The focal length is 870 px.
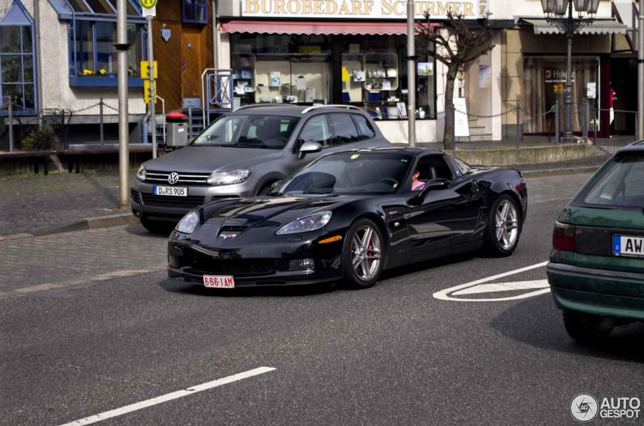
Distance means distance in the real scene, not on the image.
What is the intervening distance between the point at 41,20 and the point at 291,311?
17483mm

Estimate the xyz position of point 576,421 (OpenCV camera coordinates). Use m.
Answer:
(1.25, 1.02, 4.26)

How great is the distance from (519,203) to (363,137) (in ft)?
13.2

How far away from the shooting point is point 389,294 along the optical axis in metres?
7.55

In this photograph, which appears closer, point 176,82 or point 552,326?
point 552,326

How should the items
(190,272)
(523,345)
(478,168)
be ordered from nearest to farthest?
(523,345) < (190,272) < (478,168)

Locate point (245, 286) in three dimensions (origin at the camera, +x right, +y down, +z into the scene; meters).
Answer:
(-0.65, 0.63, 7.44)

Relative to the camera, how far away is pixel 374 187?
334 inches

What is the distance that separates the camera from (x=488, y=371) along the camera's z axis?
5.10m

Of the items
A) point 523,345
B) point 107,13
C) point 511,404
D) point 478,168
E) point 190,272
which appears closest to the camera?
point 511,404

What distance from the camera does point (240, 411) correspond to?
14.6ft

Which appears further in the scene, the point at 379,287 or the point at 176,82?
the point at 176,82

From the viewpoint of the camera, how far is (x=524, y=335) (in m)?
5.97

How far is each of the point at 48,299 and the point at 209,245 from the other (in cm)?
162

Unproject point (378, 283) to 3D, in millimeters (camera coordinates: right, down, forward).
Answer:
(531, 658, 8133)

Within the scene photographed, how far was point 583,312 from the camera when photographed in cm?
518

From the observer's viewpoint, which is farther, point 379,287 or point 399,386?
point 379,287

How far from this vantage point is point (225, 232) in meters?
7.61

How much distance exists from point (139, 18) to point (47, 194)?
8.34 m

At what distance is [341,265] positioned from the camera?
750cm

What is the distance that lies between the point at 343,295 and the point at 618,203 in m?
2.97

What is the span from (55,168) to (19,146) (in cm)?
151

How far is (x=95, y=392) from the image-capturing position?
16.0ft
